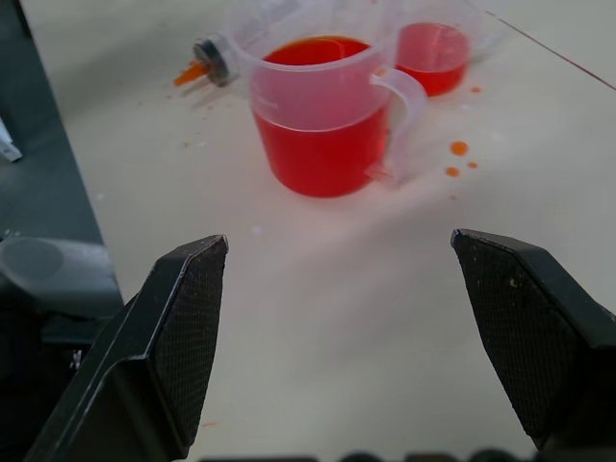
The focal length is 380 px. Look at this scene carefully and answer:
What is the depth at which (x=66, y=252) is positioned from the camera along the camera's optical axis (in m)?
0.421

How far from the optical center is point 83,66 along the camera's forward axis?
37.3 centimetres

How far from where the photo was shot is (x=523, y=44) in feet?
1.047

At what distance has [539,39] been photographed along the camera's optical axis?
0.320 meters

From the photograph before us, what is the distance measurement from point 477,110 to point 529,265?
0.251 m

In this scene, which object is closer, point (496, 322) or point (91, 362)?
point (91, 362)

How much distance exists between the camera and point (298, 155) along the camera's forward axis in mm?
238

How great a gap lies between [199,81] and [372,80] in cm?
19.8

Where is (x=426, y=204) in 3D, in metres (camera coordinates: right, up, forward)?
(0.079, 0.017, 0.244)

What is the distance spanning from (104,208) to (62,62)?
0.697ft

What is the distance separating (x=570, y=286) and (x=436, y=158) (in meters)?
0.211

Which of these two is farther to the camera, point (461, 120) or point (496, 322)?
point (461, 120)

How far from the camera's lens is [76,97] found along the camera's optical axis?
1.143 ft

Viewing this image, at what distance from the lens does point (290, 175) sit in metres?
0.254

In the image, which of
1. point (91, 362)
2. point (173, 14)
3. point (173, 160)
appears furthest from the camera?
point (173, 14)

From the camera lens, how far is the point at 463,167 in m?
0.257

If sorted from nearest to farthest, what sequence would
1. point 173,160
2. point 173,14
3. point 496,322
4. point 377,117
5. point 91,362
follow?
point 91,362
point 496,322
point 377,117
point 173,160
point 173,14

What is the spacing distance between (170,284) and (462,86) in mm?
302

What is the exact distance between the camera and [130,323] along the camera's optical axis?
6.2cm

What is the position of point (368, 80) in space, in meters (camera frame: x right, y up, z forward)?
(0.035, 0.081, 0.202)

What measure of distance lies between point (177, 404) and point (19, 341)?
41.6cm

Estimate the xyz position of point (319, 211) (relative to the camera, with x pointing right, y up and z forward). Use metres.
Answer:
(0.010, 0.013, 0.250)

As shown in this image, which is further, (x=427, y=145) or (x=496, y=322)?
(x=427, y=145)
